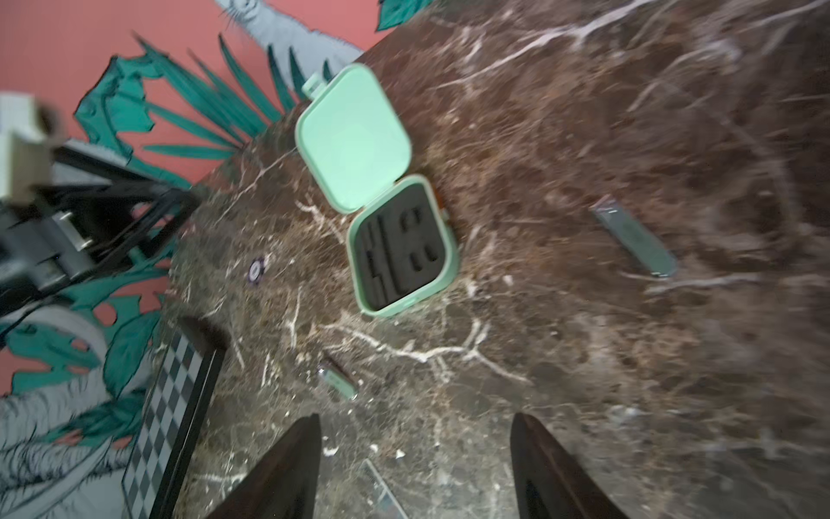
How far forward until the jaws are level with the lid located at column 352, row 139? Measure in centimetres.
The lid located at column 352, row 139: 24.5 centimetres.
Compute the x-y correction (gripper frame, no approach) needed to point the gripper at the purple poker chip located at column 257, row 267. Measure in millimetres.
Go 235 millimetres left and 110 millimetres down.
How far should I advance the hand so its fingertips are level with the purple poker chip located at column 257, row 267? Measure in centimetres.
Approx. 32.9 centimetres.
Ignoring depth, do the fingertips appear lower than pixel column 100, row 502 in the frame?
No.
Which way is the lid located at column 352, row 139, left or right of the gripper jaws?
My answer: left.
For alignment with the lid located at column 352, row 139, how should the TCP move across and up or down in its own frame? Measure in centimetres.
Go 6.0 centimetres left and 6.4 centimetres up.
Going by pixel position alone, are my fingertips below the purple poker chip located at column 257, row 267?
Yes.
